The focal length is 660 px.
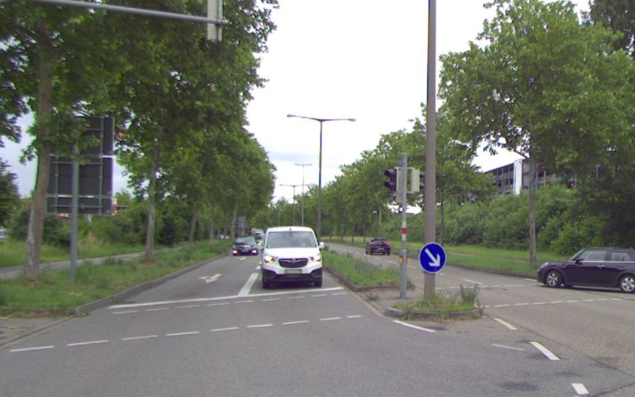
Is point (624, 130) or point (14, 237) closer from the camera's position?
point (624, 130)

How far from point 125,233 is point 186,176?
18.4 m

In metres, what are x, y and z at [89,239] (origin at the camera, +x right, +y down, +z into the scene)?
(-16.06, 2.88, 49.36)

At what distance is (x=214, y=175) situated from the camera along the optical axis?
49.4m

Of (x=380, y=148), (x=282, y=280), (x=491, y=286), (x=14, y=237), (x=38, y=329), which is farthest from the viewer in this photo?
(x=380, y=148)

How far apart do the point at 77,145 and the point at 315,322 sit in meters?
8.81

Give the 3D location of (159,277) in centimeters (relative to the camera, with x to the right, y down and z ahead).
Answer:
(-545, 268, 2370)

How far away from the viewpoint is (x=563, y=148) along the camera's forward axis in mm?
26949

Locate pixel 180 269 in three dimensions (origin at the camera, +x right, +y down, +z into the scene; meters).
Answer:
(-5.69, 2.94, 28.64)

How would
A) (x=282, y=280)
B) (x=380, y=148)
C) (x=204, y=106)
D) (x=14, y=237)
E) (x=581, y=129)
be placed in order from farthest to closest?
1. (x=380, y=148)
2. (x=14, y=237)
3. (x=204, y=106)
4. (x=581, y=129)
5. (x=282, y=280)

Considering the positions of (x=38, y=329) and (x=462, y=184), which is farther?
(x=462, y=184)

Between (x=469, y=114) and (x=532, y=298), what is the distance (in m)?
14.3

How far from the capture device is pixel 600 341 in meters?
9.56

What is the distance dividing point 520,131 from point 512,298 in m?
17.9

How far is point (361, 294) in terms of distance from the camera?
17192mm

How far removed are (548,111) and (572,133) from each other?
4.90 feet

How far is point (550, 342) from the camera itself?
30.9 ft

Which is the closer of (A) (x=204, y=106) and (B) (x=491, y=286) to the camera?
(B) (x=491, y=286)

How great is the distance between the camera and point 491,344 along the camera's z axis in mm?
9209

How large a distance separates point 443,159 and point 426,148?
4.70ft

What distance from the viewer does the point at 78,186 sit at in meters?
21.2

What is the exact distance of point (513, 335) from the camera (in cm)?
1001

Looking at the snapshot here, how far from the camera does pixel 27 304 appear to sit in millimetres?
13398
